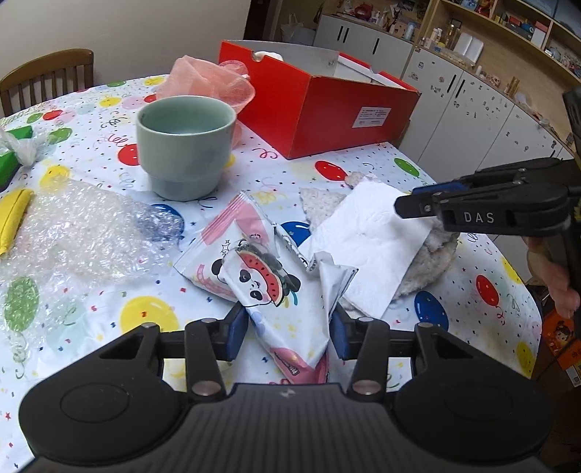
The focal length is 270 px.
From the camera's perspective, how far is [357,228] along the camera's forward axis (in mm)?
240

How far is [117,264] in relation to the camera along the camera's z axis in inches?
6.88

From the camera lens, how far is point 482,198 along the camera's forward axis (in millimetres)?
128

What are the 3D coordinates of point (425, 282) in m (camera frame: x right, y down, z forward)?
(0.123, 0.041, 0.226)

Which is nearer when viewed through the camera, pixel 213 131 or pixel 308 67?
pixel 213 131

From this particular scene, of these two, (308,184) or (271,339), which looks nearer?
(271,339)

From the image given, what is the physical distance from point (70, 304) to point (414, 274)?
11.01 inches

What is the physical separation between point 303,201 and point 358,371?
0.214 metres

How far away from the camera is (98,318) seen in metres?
0.145

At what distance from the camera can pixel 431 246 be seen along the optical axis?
224 millimetres

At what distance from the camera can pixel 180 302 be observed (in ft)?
0.569

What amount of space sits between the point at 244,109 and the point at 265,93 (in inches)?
2.17

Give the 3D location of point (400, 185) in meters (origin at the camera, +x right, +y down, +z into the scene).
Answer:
(0.151, -0.070, 0.353)

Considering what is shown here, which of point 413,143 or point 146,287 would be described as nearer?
point 146,287

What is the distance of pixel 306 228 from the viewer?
0.825ft

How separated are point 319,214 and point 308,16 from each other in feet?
10.197

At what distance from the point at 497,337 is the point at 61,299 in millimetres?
392

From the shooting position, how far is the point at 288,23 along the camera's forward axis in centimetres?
237.0

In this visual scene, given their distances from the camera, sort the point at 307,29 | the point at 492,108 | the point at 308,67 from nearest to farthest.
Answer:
the point at 308,67 < the point at 492,108 < the point at 307,29

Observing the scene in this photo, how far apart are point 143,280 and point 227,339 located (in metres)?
0.111

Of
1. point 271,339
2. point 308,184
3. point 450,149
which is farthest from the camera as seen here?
point 450,149

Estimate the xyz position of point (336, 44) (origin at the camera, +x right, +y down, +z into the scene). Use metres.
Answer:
(0.412, -1.701, 1.970)

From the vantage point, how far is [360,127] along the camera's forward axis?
1.189ft
